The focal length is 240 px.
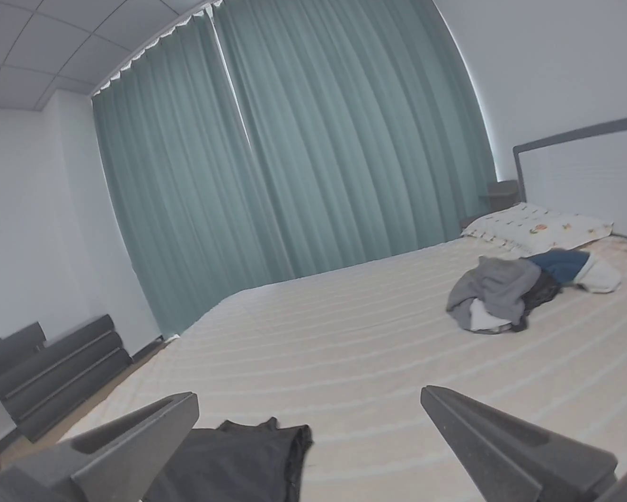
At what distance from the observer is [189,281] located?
2.110 metres

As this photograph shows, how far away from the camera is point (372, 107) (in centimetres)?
157.6

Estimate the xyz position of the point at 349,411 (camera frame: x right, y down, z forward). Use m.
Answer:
(0.072, 0.303, 0.410)

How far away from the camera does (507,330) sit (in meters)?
0.475

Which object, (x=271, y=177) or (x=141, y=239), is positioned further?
(x=141, y=239)

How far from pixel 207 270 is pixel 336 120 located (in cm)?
160.3

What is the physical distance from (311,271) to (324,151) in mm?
890

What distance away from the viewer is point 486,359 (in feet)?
1.376

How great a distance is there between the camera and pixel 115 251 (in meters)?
2.005

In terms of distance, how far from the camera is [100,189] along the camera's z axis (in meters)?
1.943

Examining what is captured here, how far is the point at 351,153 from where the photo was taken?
1667mm

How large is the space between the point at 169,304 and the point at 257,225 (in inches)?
50.45

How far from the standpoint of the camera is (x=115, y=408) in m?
0.524

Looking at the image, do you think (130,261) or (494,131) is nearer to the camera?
(494,131)

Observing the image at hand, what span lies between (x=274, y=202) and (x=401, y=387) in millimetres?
1606

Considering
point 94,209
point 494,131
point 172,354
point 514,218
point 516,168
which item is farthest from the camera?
point 94,209

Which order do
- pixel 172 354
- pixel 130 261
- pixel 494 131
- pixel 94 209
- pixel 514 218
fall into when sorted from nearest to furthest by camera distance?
pixel 172 354 → pixel 514 218 → pixel 494 131 → pixel 94 209 → pixel 130 261

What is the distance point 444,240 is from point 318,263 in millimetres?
958

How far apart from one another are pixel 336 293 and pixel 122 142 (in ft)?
8.266

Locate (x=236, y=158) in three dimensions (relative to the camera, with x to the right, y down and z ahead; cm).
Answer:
(-58.7, -72.4, 180.8)

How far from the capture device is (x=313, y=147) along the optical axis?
170.2 centimetres

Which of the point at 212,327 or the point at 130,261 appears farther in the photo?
the point at 130,261

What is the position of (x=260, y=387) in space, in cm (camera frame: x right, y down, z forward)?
(-13.3, 34.0, 55.3)
